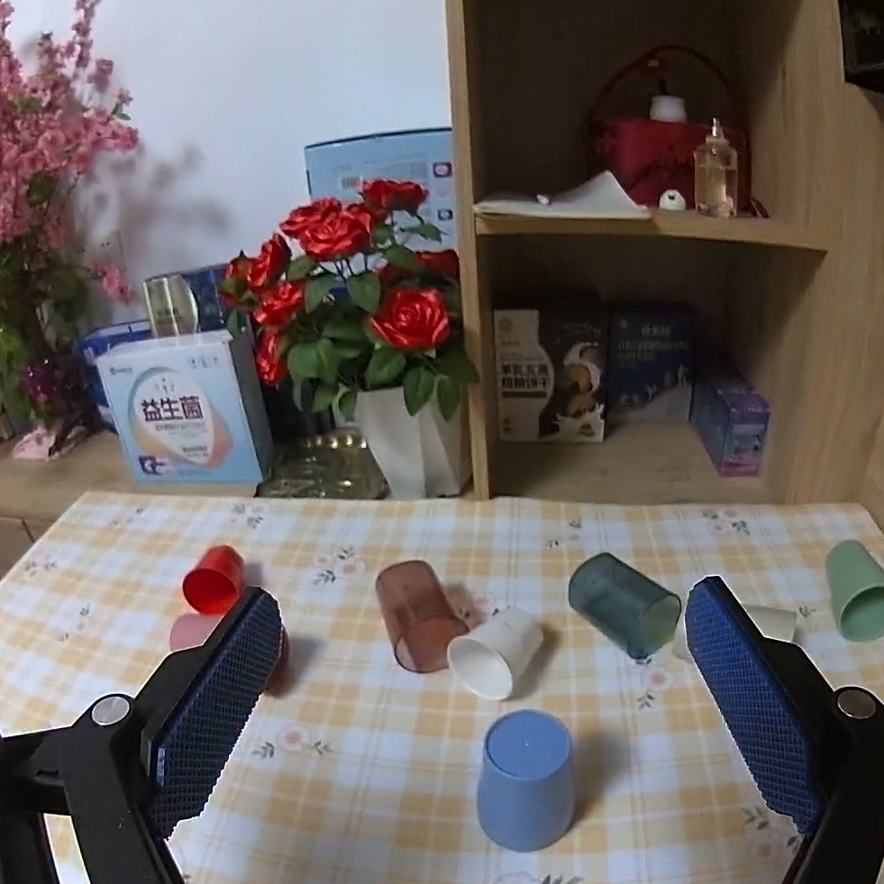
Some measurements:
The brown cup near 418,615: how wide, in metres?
That'd be about 0.07 m.

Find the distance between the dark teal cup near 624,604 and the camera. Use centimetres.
Roughly 47 cm from the viewpoint.

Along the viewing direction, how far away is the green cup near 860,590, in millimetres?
The green cup near 860,590 sits about 433 mm away.

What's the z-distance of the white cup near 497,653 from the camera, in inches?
I'd estimate 17 in.

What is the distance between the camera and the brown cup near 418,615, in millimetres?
Close to 455 mm.

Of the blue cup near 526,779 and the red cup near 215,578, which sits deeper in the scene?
Farther: the red cup

